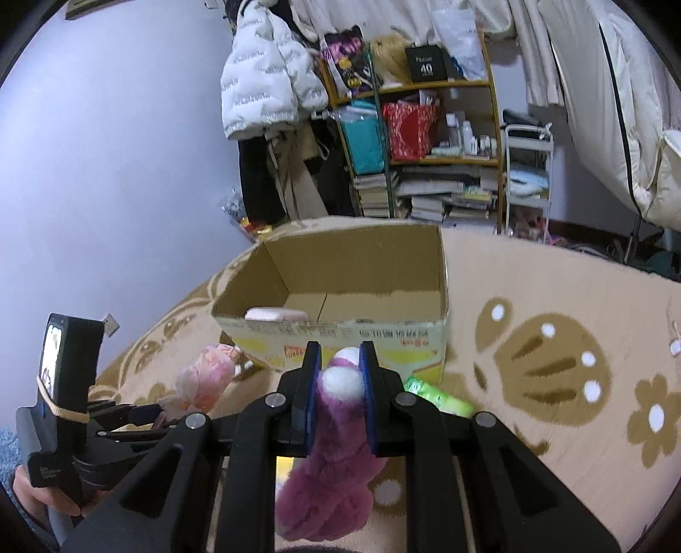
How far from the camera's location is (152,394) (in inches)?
12.43

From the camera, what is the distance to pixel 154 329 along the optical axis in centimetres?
47.4

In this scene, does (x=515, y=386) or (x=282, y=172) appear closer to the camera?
(x=515, y=386)

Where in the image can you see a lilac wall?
(107, 170)

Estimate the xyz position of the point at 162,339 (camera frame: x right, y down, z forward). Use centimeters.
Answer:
(-36.3, 11.8, 44.1)

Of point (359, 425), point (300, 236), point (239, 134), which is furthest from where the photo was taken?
point (239, 134)

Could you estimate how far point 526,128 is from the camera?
62.5cm

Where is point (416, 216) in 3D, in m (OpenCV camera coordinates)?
(0.355, -0.303, 1.152)

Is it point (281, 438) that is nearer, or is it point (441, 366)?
point (281, 438)

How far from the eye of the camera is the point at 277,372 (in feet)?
1.058

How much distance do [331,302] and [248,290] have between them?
126 millimetres

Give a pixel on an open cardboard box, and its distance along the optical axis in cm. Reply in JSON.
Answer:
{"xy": [341, 298], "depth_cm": 39.4}

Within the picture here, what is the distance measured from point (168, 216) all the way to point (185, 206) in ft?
0.336

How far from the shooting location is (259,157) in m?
1.071

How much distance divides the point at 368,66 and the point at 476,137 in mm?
554

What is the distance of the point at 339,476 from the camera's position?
81 mm

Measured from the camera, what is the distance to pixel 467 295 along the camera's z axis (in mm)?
342

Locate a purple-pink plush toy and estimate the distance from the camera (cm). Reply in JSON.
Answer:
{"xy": [328, 468], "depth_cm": 8.2}

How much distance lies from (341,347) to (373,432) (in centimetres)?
17.5

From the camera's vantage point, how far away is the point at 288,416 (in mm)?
71
